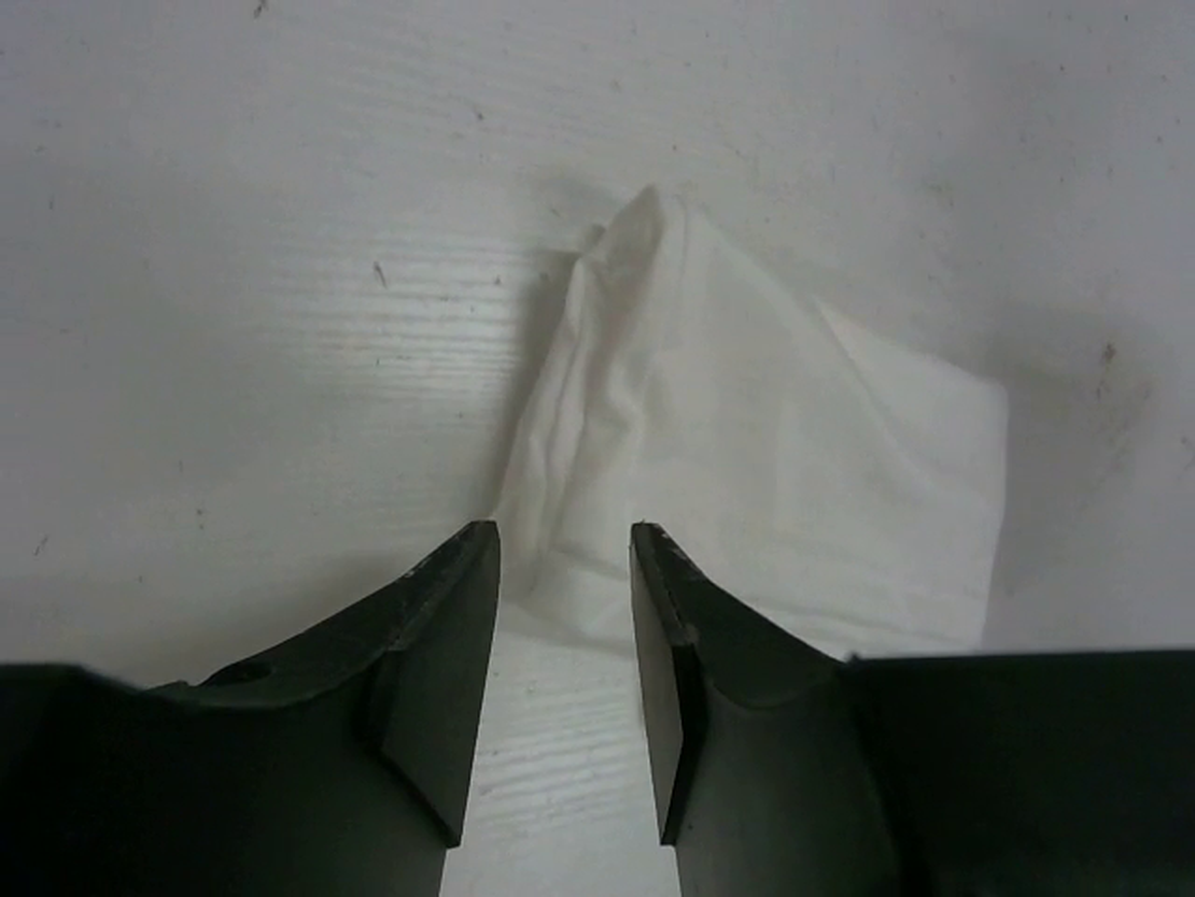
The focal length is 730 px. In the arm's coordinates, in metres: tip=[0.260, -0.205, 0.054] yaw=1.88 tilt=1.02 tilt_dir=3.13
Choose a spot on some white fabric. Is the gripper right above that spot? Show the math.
White fabric: at (818, 462)
Spot straight below the gripper: (504, 534)
Gap right in the picture ~ 0.088 m
Gap up in the picture ~ 0.018 m
Picture right, in the arm's axes = (cos(yaw), sin(yaw)) = (cos(1.88), sin(1.88)) = (-0.304, 0.953)
Picture up, in the arm's axes = (-sin(yaw), cos(yaw)) = (-0.953, -0.304)
Move = gap right * picture right + gap up * picture up = 0.088 * (-0.304, 0.953) + 0.018 * (-0.953, -0.304) = (-0.044, 0.078) m
Target = tip + move = (0.260, -0.205) + (-0.044, 0.078) = (0.216, -0.127) m
Distance to move = sqrt((-0.044)**2 + 0.078**2) = 0.090 m
Lined up (within 0.02 m)? 0.090 >= 0.02, so no
